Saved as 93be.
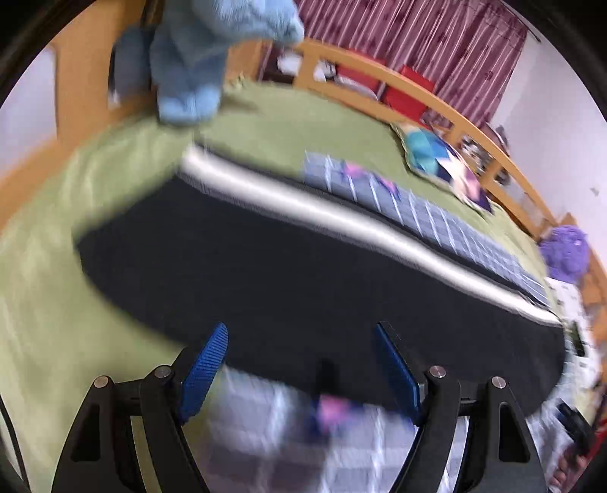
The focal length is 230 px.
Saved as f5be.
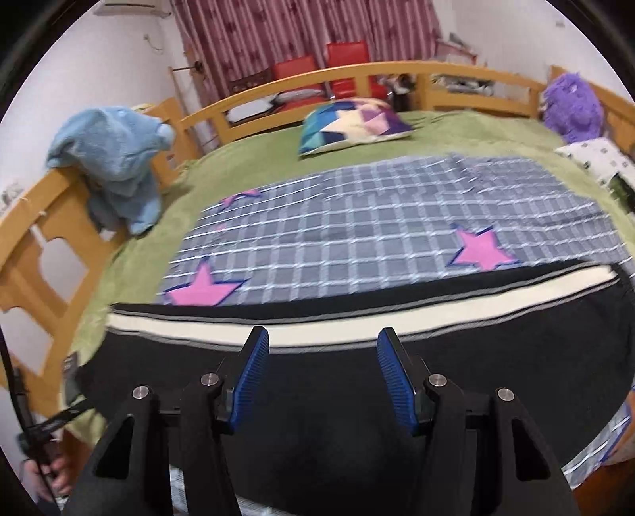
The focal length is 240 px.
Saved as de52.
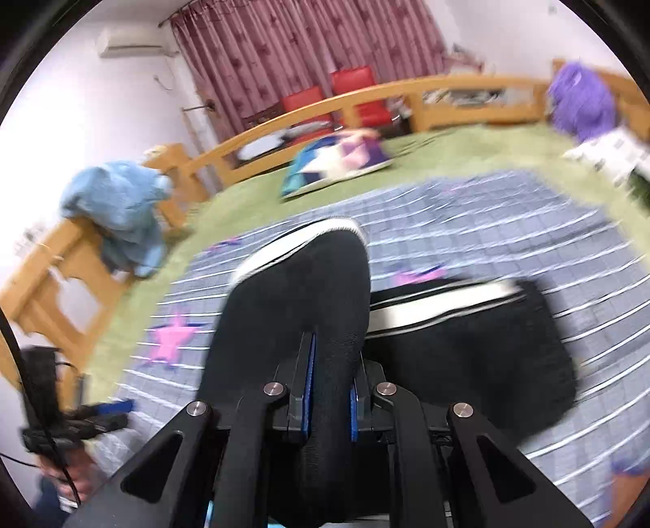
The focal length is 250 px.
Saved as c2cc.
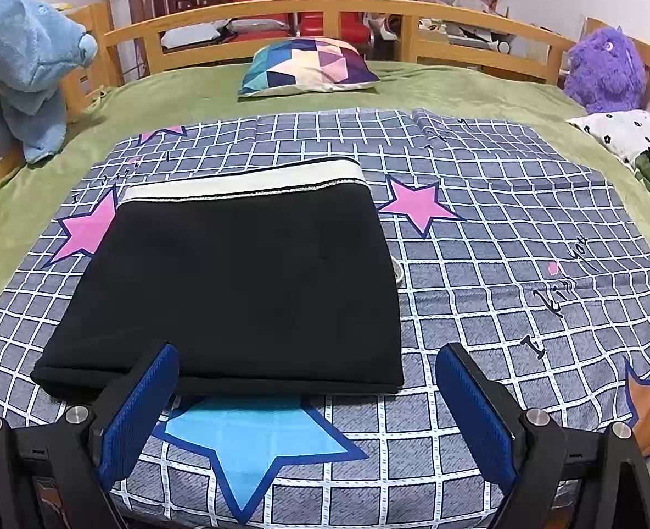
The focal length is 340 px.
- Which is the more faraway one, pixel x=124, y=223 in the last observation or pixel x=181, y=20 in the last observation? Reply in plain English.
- Pixel x=181, y=20 in the last observation is deeper.
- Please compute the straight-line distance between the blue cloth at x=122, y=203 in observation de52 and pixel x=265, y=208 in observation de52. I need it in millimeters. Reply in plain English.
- 506 mm
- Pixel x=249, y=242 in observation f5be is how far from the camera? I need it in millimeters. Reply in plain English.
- It's about 431 mm away.
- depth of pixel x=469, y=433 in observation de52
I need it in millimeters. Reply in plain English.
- Approximately 52 mm.
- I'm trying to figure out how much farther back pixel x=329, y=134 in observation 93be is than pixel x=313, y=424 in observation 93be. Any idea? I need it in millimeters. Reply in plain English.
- Close to 382 mm.
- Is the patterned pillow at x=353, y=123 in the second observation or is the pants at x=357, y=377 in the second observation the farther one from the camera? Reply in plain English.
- That's the patterned pillow.
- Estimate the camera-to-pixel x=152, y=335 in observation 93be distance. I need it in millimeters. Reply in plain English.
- Approximately 135 mm.
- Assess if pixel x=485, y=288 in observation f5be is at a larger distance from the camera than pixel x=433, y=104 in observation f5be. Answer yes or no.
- no
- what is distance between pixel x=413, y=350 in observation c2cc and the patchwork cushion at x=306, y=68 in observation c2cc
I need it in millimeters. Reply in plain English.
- Around 764 mm, point to point.
